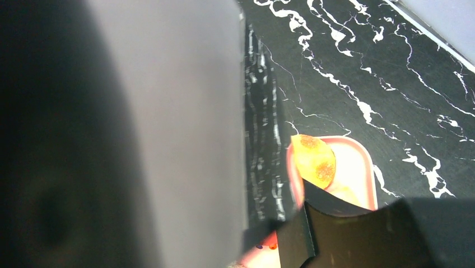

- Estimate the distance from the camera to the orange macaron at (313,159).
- 24.8 centimeters
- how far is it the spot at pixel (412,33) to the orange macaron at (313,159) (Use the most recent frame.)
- 20.3 centimeters
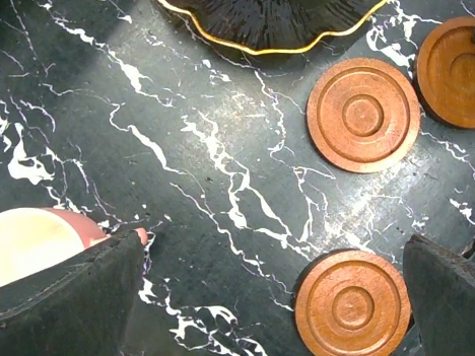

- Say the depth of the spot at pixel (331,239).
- 40.9 centimeters
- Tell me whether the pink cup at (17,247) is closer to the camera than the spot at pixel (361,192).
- yes
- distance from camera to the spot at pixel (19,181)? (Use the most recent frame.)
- 40.9 centimeters
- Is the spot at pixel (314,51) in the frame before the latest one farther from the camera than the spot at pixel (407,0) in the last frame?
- no
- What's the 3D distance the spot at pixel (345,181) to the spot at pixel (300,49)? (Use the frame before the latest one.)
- 18.2 centimeters
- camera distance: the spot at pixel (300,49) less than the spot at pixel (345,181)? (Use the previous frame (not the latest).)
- no
